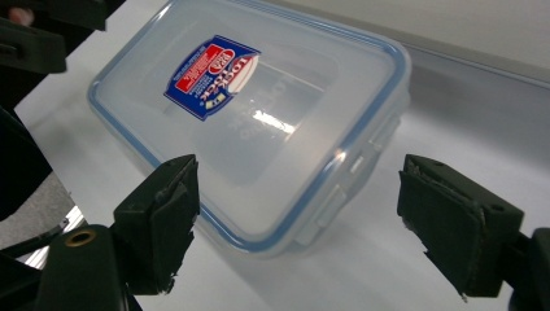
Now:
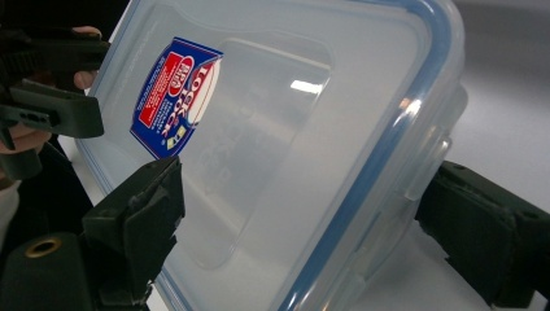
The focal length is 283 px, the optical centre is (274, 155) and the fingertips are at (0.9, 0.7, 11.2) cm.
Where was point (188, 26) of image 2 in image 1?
[229, 30]
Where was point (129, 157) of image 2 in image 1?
[159, 113]
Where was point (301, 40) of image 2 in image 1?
[318, 55]
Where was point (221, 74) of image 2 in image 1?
[256, 65]
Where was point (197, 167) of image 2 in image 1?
[235, 121]
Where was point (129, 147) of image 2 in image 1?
[162, 106]
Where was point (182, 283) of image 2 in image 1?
[211, 201]
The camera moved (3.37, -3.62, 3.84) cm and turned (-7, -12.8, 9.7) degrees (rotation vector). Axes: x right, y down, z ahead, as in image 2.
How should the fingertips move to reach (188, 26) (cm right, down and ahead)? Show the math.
In image 1: (229, 30)
Lens distortion: small
Corrected for the turn = (229, 30) rotated by (7, 12.8, -9.7) degrees = (267, -6)
Shift in x = 267 - 188 = 79 px
Pixels from centre = 267 - 274 = -7 px
Depth = (focal length * move right - pixels from centre * move ahead) / shift = (283 * 3.37 - (-7) * 3.84) / 79 = (953.71 - (-26.88)) / 79 = 980.59 / 79 = 12.4 cm
Right of the camera = (x - centre x) * depth / focal length = (188 - 274) * 12.4 / 283 = -3.8 cm
Down from the camera = (y - centre y) * depth / focal length = (26 - 155) * 12.4 / 283 = -5.7 cm
From the fingertips = (right, down, depth) - fingertips = (-3.8, -5.7, 12.4) - (0.9, 0.7, 11.2) = (-4.7, -6.4, 1.2) cm
If I closed now, would that point be between the fingertips? no
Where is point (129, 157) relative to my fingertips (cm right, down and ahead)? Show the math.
In image 1: (159, 113)
Lens distortion: small
Corrected for the turn = (159, 113) rotated by (7, 12.8, -9.7) degrees = (218, 95)
Shift in x = 218 - 129 = 89 px
Pixels from centre = 218 - 274 = -56 px
Depth = (focal length * move right - pixels from centre * move ahead) / shift = (283 * 3.37 - (-56) * 3.84) / 89 = (953.71 - (-215.04)) / 89 = 1168.75 / 89 = 13.1 cm
Right of the camera = (x - centre x) * depth / focal length = (129 - 274) * 13.1 / 283 = -6.7 cm
Down from the camera = (y - centre y) * depth / focal length = (157 - 155) * 13.1 / 283 = 0.1 cm
From the fingertips = (right, down, depth) - fingertips = (-6.7, 0.1, 13.1) - (0.9, 0.7, 11.2) = (-7.6, -0.6, 1.9) cm
If I closed now, would that point be between the fingertips? no
